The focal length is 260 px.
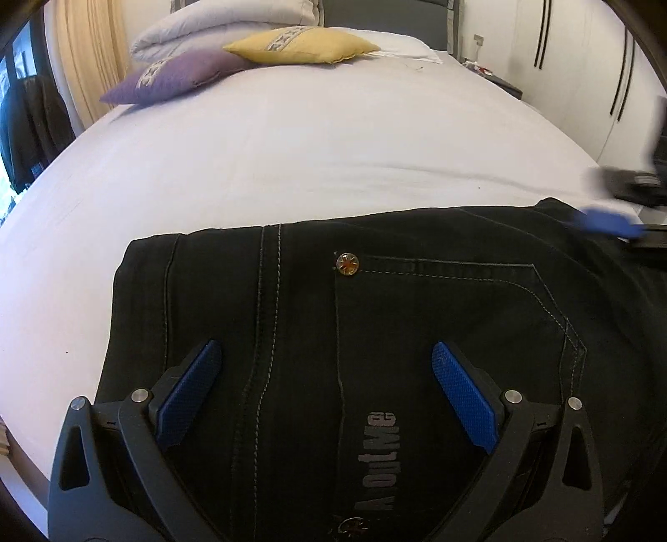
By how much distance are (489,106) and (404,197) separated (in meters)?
0.520

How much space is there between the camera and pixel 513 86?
1.242 m

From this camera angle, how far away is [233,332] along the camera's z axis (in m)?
0.119

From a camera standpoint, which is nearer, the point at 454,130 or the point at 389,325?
the point at 389,325

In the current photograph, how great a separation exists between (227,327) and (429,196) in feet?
0.560

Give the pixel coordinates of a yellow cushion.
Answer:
(300,45)

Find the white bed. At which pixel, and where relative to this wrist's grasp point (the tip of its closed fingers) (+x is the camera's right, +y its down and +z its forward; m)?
[291,158], offset (-0.037, -0.141, 0.091)

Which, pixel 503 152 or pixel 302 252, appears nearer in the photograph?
pixel 302 252

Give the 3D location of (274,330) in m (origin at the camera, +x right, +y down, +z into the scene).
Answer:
(-0.027, 0.027, 0.120)

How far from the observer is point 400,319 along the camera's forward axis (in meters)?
0.123

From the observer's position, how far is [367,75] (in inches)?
18.65

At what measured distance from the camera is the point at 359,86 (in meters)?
0.397

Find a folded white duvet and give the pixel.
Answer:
(220, 25)

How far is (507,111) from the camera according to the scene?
439mm

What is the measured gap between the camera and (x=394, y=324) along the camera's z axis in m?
0.121

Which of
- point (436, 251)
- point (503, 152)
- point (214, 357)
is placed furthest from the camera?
point (503, 152)

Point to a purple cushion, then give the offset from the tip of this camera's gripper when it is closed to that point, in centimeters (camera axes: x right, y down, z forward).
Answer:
(175, 77), offset (-36.8, -49.6, 26.4)

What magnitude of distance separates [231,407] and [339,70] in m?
0.703

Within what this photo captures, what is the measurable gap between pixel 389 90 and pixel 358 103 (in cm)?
12.9

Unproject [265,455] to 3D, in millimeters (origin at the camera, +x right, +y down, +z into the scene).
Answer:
(-28, 75, 87)

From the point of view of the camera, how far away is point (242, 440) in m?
0.090
